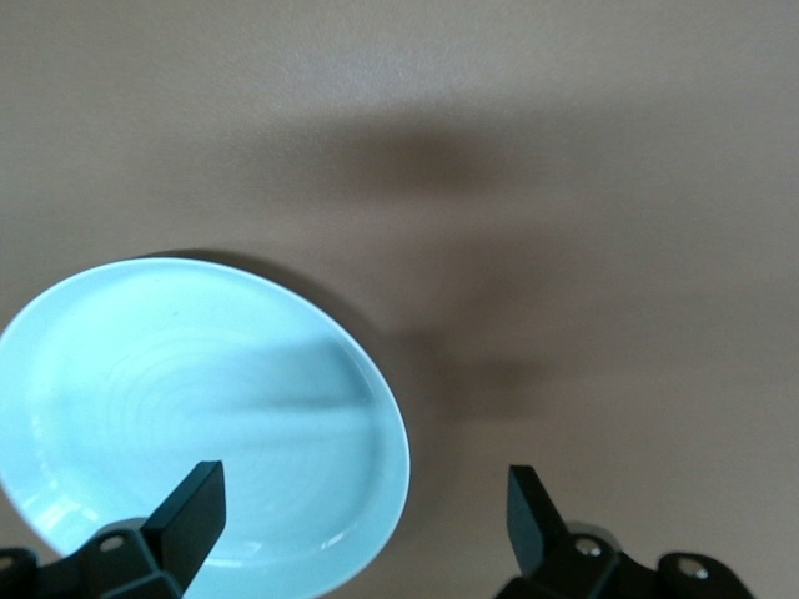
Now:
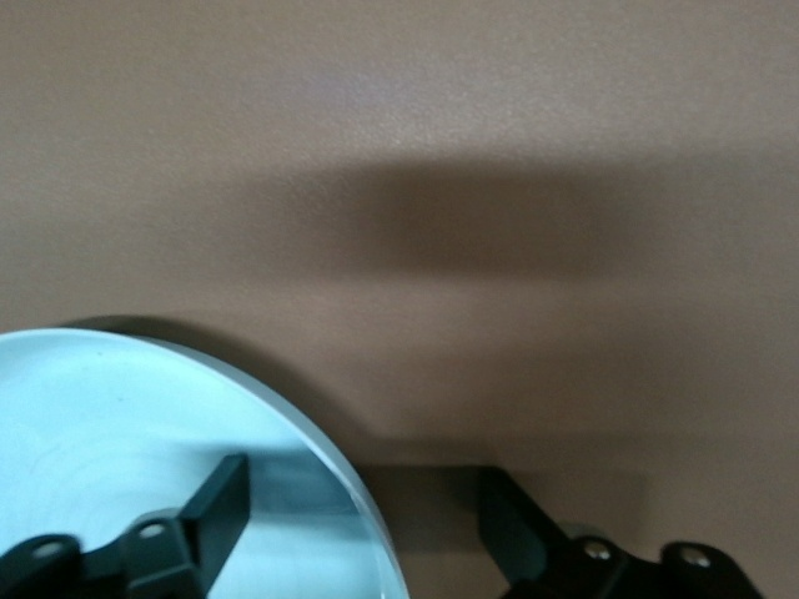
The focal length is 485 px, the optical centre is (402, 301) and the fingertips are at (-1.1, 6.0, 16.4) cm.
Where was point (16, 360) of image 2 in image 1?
[93, 290]
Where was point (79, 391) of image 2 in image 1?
[143, 310]
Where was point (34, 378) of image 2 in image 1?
[105, 304]
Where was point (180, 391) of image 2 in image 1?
[224, 303]
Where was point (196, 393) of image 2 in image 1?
[237, 304]
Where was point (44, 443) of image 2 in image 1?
[116, 355]
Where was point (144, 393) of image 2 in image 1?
[196, 307]
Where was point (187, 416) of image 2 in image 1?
[232, 322]
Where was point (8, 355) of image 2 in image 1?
[86, 288]
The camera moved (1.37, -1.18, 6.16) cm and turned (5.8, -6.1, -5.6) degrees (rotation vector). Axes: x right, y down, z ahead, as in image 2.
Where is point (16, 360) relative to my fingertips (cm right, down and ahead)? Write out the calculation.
Same point in image 1: (93, 290)
Lens distortion: small
Corrected for the turn = (93, 290) rotated by (-5.8, 6.1, 5.6) degrees = (161, 312)
Disparity in x = 161 - 16 = 145 px
Pixels from centre = 161 - 402 = -241 px
Depth = (focal length * move right - pixels from centre * move ahead) / disparity = (485 * 1.37 - (-241) * 6.16) / 145 = (664.45 - (-1484.56)) / 145 = 2149.01 / 145 = 14.8 cm
Right of the camera = (x - centre x) * depth / focal length = (16 - 402) * 14.8 / 485 = -11.8 cm
Down from the camera = (y - centre y) * depth / focal length = (360 - 301) * 14.8 / 485 = 1.8 cm
Offset = (right, down, depth) - fingertips = (-11.8, 1.8, 14.8) - (-1.1, 6.0, 16.4) = (-10.7, -4.2, -1.6) cm
Between the fingers? no
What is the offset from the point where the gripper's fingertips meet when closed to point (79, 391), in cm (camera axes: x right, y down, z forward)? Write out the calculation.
Same point in image 1: (143, 310)
Lens distortion: small
Corrected for the turn = (143, 310) rotated by (-5.8, 6.1, 5.6) degrees = (203, 336)
Disparity in x = 203 - 79 = 124 px
Pixels from centre = 203 - 402 = -199 px
Depth = (focal length * move right - pixels from centre * move ahead) / disparity = (485 * 1.37 - (-199) * 6.16) / 124 = (664.45 - (-1225.84)) / 124 = 1890.29 / 124 = 15.2 cm
Right of the camera ≈ -10.3 cm
Down from the camera ≈ 2.9 cm
Offset = (right, down, depth) - fingertips = (-10.3, 2.9, 15.2) - (-1.1, 6.0, 16.4) = (-9.2, -3.1, -1.2) cm
Between the fingers? no
